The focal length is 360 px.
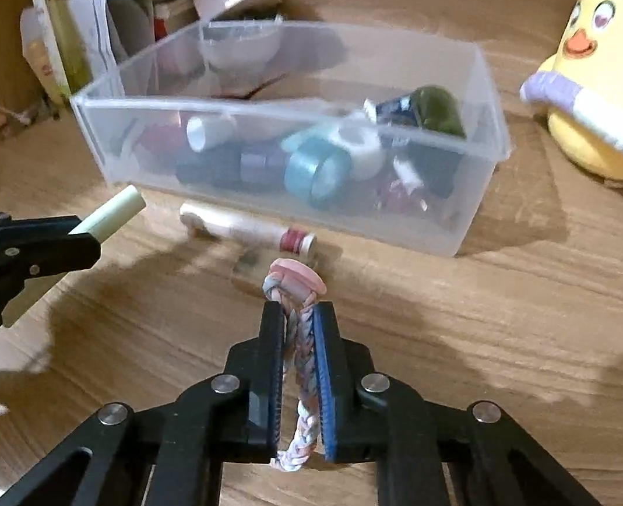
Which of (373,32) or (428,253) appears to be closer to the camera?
(428,253)

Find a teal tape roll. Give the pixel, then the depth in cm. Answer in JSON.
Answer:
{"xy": [316, 173], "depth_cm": 17.9}

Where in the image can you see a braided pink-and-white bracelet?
[296,298]

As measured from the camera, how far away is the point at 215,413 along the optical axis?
0.069 meters

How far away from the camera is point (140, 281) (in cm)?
18.9

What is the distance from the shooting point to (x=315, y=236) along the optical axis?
0.190 meters

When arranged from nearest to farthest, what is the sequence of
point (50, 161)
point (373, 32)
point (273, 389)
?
point (273, 389)
point (373, 32)
point (50, 161)

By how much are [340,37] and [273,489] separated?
0.305 metres

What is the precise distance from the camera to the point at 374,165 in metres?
0.162

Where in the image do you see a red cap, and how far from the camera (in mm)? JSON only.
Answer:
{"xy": [295, 240], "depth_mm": 187}

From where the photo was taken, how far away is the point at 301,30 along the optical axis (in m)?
0.261

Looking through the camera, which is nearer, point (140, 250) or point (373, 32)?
point (140, 250)

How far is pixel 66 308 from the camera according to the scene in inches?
6.90

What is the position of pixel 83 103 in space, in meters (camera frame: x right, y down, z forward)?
(-0.148, -0.095, 0.185)

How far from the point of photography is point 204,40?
294mm

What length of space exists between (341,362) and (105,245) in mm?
188

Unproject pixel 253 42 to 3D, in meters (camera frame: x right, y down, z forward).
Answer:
(-0.051, -0.190, 0.283)

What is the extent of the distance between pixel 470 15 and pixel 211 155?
30.7 centimetres

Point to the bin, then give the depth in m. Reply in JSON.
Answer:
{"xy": [443, 207], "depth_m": 0.168}

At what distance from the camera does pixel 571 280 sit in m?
0.176

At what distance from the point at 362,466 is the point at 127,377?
0.114m
